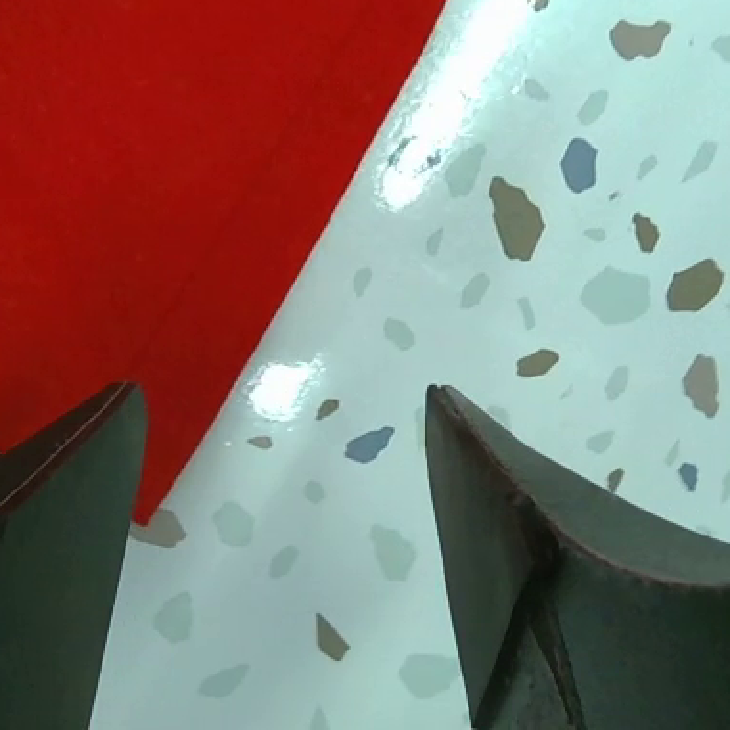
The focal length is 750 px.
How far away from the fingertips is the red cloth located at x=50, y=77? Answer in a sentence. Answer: Right now, the red cloth located at x=50, y=77 is 10.6 centimetres from the gripper tips.
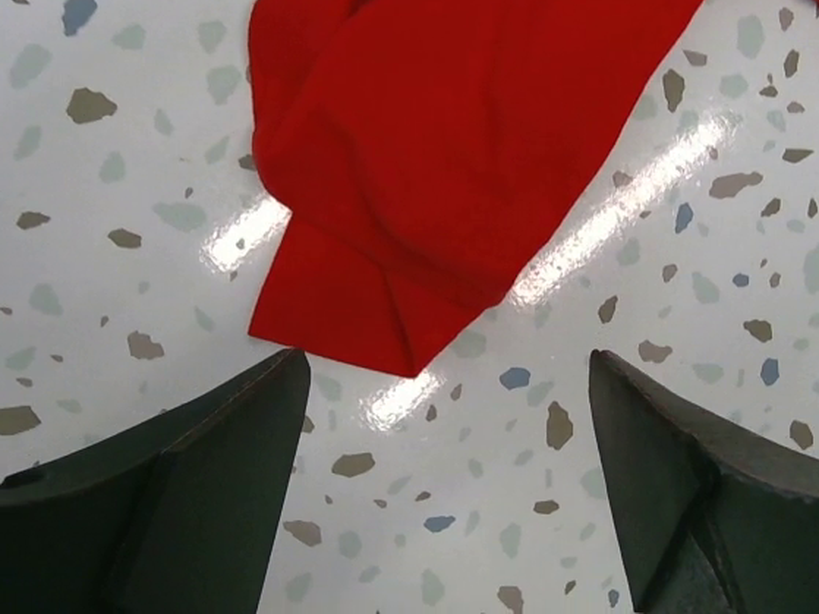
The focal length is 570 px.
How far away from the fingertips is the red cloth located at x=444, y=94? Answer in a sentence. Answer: Right now, the red cloth located at x=444, y=94 is 14.8 centimetres from the gripper tips.
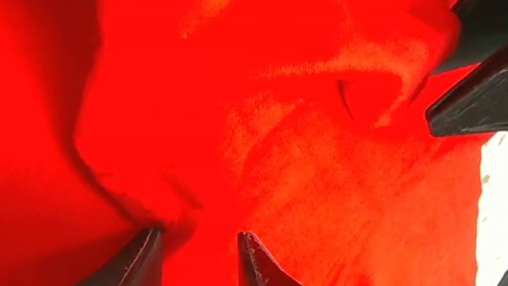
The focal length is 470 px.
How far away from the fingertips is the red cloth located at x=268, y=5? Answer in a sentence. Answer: Right now, the red cloth located at x=268, y=5 is 7.8 centimetres from the gripper tips.
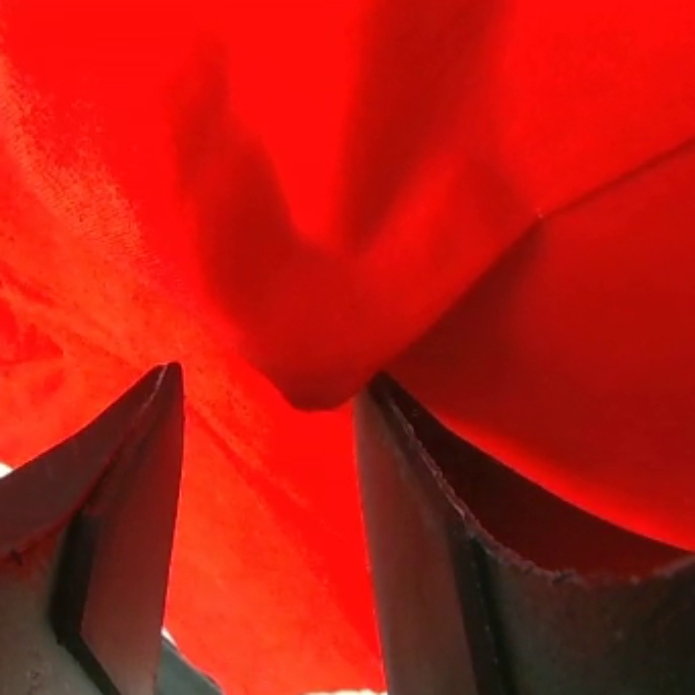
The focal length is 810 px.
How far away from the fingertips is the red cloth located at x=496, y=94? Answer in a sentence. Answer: Right now, the red cloth located at x=496, y=94 is 7.1 centimetres from the gripper tips.
